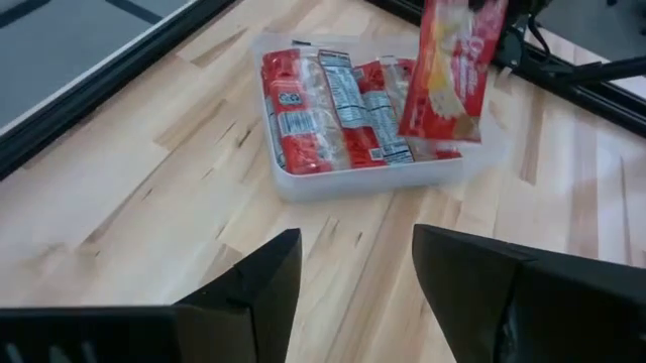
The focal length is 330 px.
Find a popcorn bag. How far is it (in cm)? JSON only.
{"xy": [458, 31], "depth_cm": 32.2}
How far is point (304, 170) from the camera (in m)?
0.317
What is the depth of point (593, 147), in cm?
50.5
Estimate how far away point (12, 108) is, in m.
1.208
